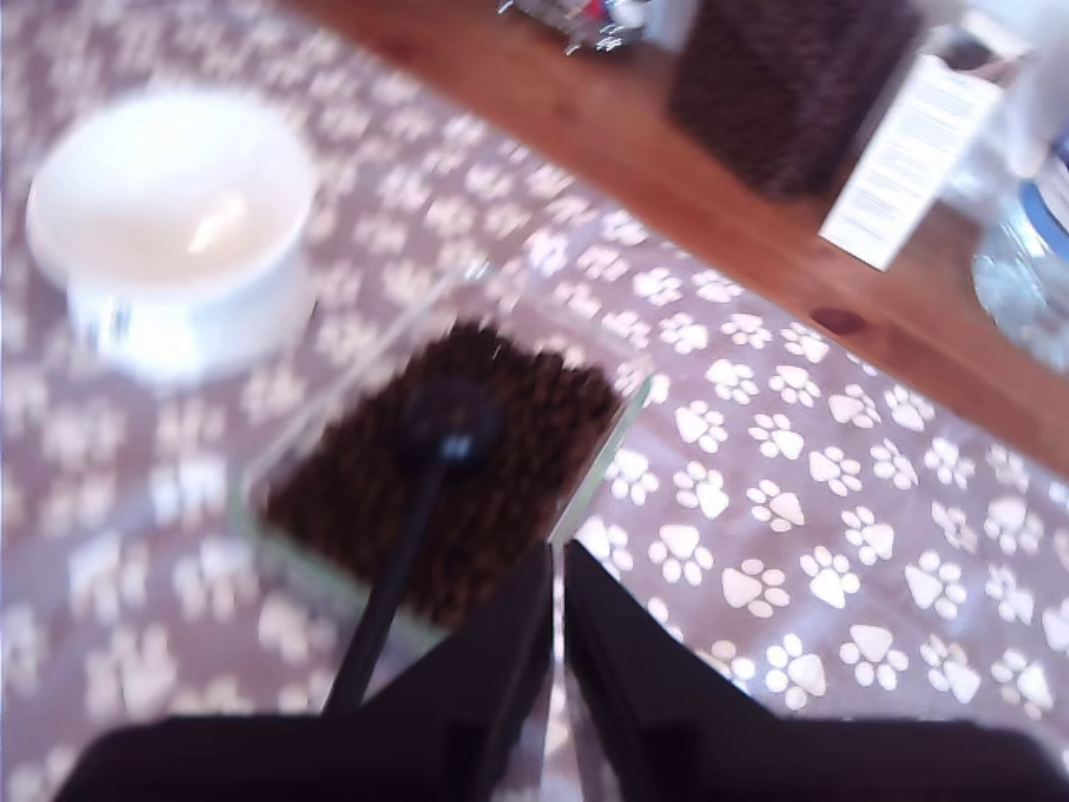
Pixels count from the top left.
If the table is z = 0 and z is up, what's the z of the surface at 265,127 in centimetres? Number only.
8.3

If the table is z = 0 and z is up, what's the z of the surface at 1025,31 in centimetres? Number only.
14.5

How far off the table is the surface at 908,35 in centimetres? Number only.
12.8

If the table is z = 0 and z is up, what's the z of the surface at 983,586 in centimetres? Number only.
0.0

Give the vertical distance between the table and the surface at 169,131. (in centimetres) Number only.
6.7

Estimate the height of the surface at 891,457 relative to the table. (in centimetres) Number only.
0.0

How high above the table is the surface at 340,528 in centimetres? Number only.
4.3

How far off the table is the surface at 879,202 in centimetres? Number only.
4.6

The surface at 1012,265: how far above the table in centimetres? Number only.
4.0

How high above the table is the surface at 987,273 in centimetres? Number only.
1.6

